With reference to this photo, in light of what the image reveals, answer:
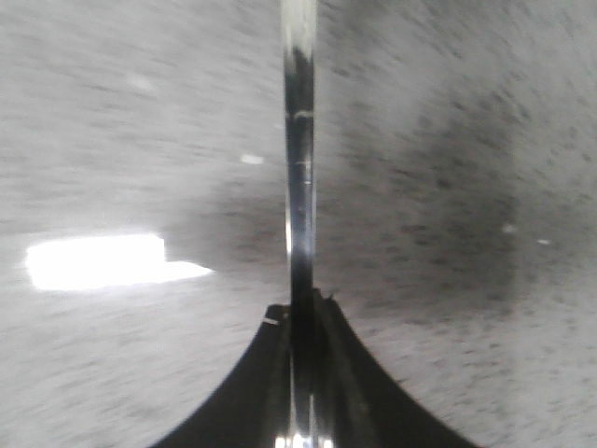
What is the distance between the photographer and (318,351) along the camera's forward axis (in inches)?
3.80

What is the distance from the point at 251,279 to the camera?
0.509 ft

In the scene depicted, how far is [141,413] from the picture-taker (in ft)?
0.541

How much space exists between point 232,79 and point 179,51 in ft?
0.058

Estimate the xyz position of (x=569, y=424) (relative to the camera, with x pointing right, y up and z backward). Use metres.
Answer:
(0.099, -0.076, -0.166)

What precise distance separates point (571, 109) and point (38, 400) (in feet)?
0.667

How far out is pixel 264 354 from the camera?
88mm

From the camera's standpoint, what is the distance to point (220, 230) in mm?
151

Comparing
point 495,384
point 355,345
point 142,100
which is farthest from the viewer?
point 495,384

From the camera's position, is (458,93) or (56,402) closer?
(458,93)

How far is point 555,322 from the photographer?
6.25 inches

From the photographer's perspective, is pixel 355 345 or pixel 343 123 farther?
pixel 343 123

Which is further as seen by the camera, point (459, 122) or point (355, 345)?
point (459, 122)

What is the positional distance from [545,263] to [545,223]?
1.4 centimetres

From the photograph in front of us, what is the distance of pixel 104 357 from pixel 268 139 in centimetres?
9.4

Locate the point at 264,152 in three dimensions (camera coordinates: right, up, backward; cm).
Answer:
(-1.0, 1.9, -14.7)

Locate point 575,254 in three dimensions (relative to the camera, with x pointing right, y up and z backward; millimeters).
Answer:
(93, -14, -154)

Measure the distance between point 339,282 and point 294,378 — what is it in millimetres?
47

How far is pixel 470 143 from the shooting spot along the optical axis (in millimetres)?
147

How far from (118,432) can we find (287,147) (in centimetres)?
12.6

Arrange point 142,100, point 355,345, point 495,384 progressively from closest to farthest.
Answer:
point 355,345, point 142,100, point 495,384

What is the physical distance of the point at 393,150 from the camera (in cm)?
14.7

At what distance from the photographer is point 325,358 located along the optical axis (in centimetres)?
8.9
